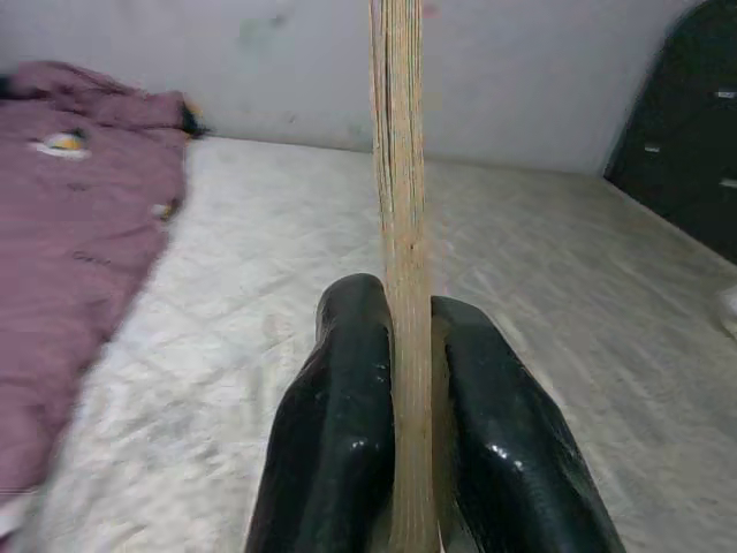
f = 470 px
Taking the spot at pixel (260, 391) as the reference, the spot at pixel (130, 288) is farther away by eleven centimetres.
In the comparison between the spot at pixel (206, 218) and the spot at pixel (7, 431), the closer to the camera is the spot at pixel (7, 431).
Relative to the camera, the spot at pixel (20, 384) sits at a depth of forty-eight centimetres.
The segment joining the spot at pixel (583, 354) and the spot at pixel (7, 431) has a length of seventy-four centimetres.
The camera is separated from the spot at pixel (456, 366) by seven centimetres.
Seen from the camera, the spot at pixel (583, 354) lies at a depth of seventy-four centimetres.
A string stretched from the spot at pixel (456, 366) to the spot at pixel (130, 288) would measure seventy-one centimetres.
